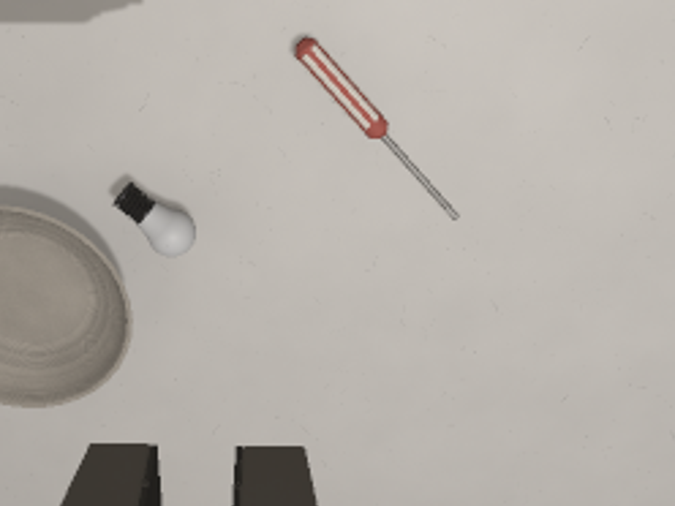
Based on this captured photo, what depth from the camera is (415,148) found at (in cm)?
38.4

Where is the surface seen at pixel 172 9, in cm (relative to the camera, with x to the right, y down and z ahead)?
(-8.2, -12.2, 33.8)

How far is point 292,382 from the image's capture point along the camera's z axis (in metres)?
0.45

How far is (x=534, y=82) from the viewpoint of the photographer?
1.222 ft

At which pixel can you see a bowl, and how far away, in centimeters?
[12, 306], 40.5 centimeters

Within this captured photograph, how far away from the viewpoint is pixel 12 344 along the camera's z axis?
0.42 m

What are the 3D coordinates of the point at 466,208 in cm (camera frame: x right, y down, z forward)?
(7.0, -2.6, 40.3)

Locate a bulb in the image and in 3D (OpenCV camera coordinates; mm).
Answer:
(159, 221), at (-96, -17, 367)

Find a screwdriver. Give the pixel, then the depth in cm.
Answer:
[355, 104], 35.6 cm

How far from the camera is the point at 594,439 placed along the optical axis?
1.607ft

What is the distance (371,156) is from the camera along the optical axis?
38.4cm

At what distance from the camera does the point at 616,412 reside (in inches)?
18.90

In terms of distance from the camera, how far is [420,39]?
0.36 meters
